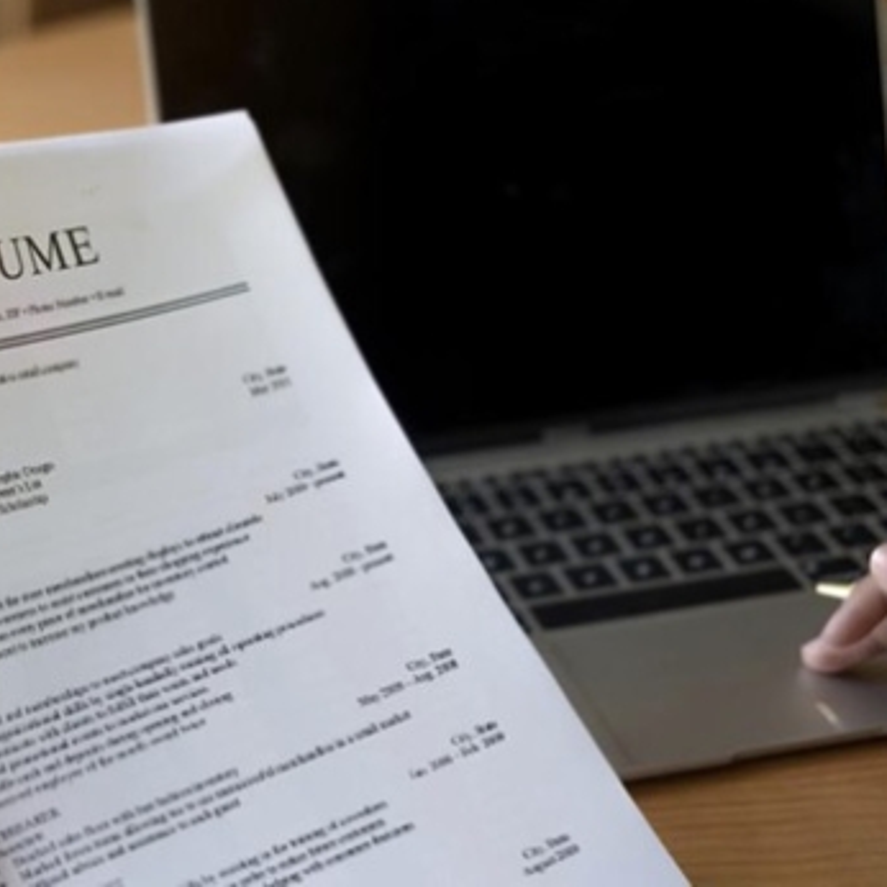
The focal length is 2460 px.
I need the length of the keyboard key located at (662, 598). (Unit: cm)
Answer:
About 9.1 centimeters
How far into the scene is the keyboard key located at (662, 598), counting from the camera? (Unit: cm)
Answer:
About 84.0 centimeters
